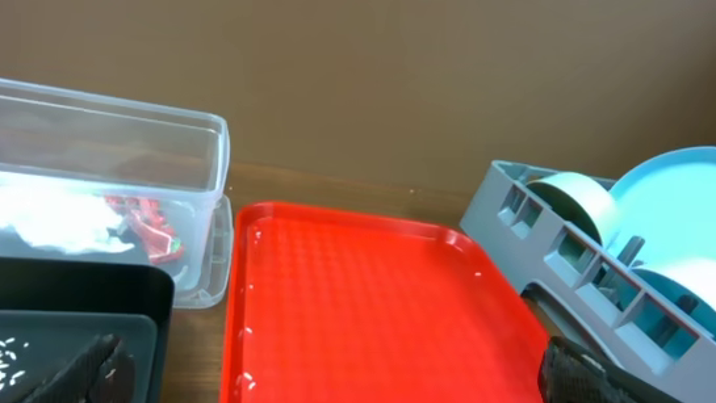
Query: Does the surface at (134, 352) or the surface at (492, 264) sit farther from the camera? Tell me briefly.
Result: The surface at (492, 264) is farther.
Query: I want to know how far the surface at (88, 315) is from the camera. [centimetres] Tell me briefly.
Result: 29.8 cm from the camera.
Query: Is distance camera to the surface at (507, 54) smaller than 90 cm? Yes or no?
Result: yes
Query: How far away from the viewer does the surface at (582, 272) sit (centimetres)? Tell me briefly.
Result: Looks like 42.2 cm.
